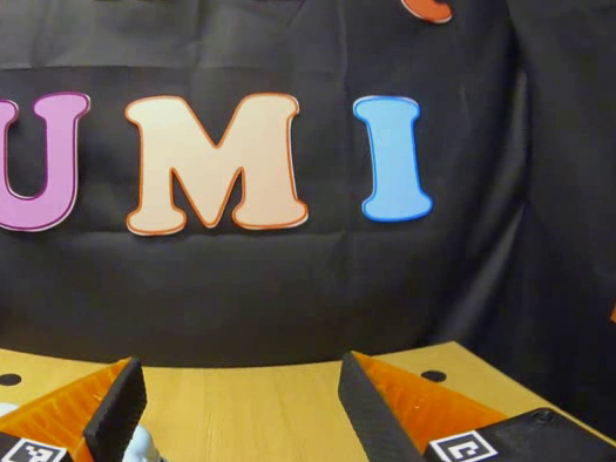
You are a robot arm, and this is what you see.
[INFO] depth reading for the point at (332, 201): 742 millimetres.
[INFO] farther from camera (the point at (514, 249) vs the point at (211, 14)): The point at (514, 249).
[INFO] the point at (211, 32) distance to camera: 653 millimetres.
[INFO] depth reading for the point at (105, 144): 615 millimetres.
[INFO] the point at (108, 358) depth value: 663 millimetres.
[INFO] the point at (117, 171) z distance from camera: 628 millimetres.
